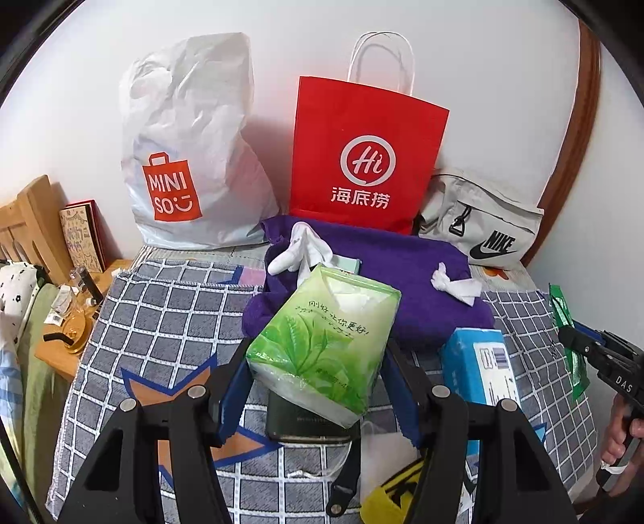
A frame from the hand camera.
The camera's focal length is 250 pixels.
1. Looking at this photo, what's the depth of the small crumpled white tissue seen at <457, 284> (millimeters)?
approx. 365 mm
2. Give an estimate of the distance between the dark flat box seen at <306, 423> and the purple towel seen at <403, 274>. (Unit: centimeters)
approx. 30.1 cm
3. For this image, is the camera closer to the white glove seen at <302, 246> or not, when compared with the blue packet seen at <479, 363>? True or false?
false
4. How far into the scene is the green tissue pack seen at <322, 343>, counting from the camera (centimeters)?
approx. 10.0 cm
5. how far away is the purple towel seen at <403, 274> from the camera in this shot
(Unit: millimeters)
approx. 402 mm
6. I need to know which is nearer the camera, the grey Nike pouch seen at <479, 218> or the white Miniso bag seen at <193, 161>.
the white Miniso bag
